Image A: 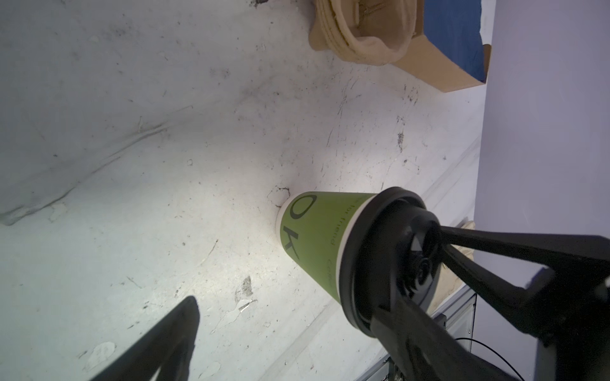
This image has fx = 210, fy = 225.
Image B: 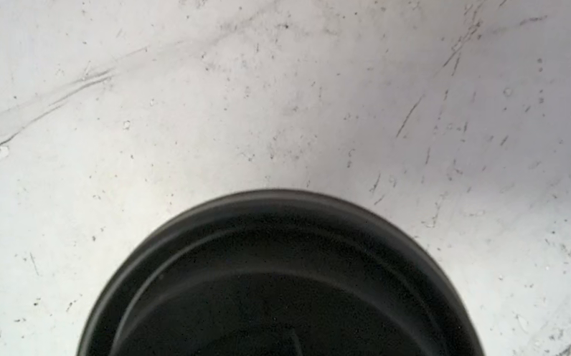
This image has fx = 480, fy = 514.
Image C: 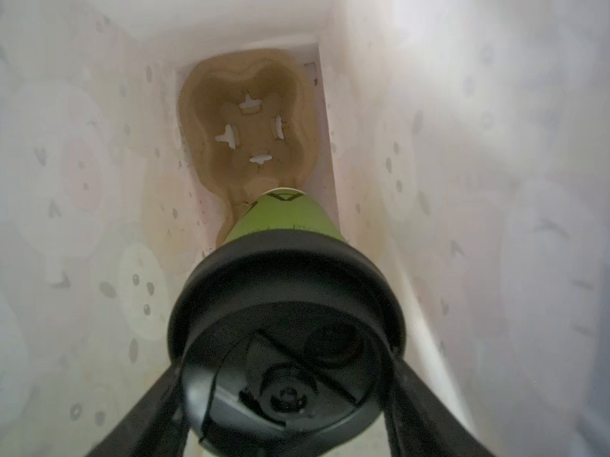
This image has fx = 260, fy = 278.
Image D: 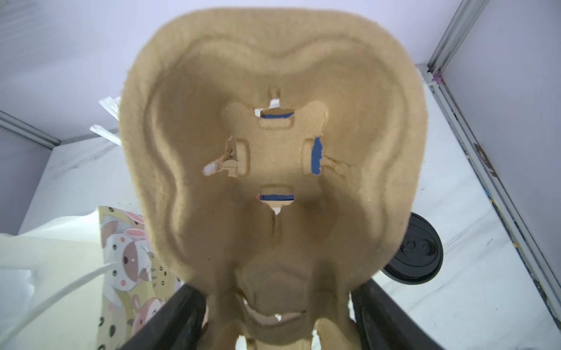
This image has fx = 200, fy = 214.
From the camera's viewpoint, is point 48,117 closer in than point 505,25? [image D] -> No.
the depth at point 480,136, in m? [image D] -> 0.436 m.
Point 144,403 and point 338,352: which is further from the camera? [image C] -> Point 338,352.
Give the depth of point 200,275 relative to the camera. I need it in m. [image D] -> 0.071 m.
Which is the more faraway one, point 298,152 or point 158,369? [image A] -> Point 298,152.
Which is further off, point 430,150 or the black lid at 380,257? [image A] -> Point 430,150.
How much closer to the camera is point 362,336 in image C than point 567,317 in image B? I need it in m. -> 0.141 m.
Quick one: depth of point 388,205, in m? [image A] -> 0.126 m.
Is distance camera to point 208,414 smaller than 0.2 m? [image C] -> Yes.
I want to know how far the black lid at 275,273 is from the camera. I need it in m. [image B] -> 0.085 m.
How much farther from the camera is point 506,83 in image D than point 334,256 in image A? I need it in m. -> 0.240 m.
